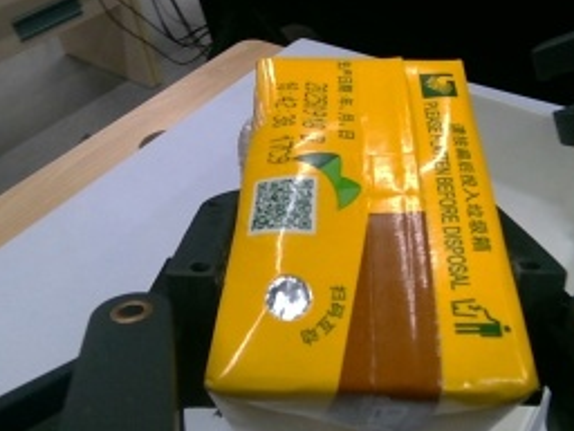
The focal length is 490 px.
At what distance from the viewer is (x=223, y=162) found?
1.604 ft

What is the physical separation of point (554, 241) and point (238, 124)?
1.077 feet

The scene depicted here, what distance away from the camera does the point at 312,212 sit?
78mm

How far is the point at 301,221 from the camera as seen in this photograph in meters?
0.077

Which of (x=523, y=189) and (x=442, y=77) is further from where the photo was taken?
(x=523, y=189)

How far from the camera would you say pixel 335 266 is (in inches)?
2.86

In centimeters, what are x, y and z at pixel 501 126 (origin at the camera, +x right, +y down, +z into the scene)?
(17.6, -7.3, 39.4)

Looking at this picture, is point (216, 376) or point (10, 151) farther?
point (10, 151)

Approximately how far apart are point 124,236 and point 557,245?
0.359 m

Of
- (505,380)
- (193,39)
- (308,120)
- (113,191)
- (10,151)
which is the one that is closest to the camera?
(505,380)

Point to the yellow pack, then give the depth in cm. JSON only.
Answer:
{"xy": [368, 234], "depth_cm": 7.5}

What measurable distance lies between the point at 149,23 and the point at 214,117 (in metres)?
1.278

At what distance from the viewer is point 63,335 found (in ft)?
1.209

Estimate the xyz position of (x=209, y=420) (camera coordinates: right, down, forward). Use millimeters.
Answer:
(-49, 130, 312)

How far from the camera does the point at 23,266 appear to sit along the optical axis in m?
0.420

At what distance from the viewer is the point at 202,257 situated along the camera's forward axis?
3.16 inches

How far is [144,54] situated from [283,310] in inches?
69.48

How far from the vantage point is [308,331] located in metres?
0.068
